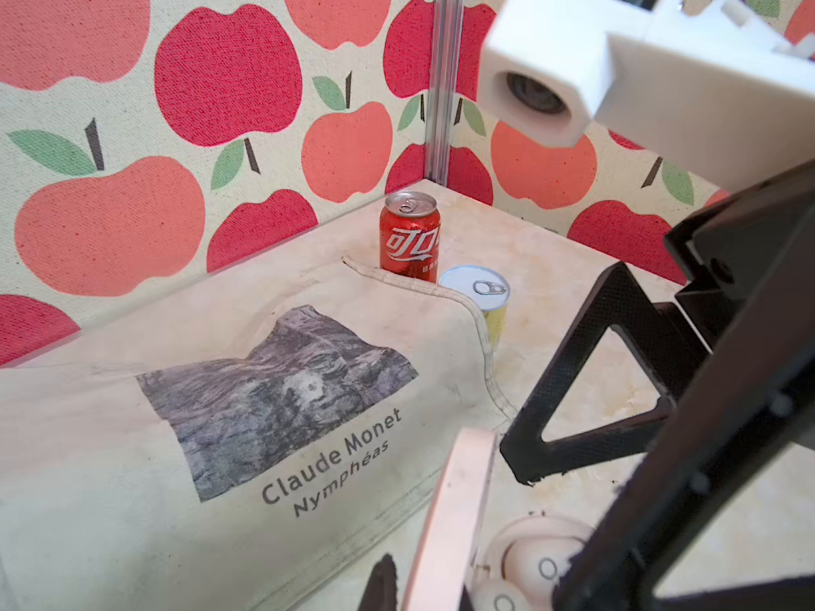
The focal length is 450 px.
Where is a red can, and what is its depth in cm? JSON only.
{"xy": [408, 235], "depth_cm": 45.3}
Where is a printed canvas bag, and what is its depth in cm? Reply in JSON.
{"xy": [130, 461], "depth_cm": 24.9}
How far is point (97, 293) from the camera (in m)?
0.50
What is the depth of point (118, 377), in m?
0.35
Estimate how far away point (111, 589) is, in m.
0.23
